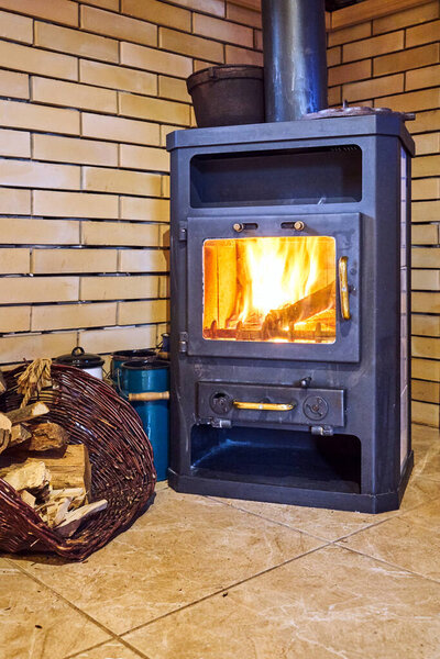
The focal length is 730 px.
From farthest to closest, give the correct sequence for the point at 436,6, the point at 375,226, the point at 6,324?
the point at 436,6, the point at 6,324, the point at 375,226

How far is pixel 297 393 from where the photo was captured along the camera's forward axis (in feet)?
7.36

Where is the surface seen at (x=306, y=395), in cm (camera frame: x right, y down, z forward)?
(27, 20, 223)

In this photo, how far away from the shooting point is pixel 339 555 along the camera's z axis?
1.91 m

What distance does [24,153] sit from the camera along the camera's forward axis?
258 centimetres

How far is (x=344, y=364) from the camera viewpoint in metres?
2.21

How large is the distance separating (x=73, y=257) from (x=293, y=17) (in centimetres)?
115

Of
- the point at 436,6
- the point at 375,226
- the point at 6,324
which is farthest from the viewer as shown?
the point at 436,6

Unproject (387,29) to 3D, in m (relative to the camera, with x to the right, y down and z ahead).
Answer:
(0.74, -1.34, 3.23)

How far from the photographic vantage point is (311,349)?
222 cm

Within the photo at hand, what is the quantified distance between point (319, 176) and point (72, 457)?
1.20 meters

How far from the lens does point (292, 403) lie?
2248mm

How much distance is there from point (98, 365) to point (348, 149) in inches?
43.5

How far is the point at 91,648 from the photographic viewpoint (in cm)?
145

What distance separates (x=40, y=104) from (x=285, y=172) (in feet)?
3.03

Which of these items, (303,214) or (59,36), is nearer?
(303,214)

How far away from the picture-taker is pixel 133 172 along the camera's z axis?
2906 millimetres

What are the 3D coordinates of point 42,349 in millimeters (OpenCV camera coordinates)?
(-648, 74, 2654)

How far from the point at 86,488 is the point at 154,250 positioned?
1193 mm

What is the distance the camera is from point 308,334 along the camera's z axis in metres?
2.24

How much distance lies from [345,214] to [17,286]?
1.19 meters

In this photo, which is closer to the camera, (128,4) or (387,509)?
(387,509)

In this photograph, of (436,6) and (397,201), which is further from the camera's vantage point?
(436,6)
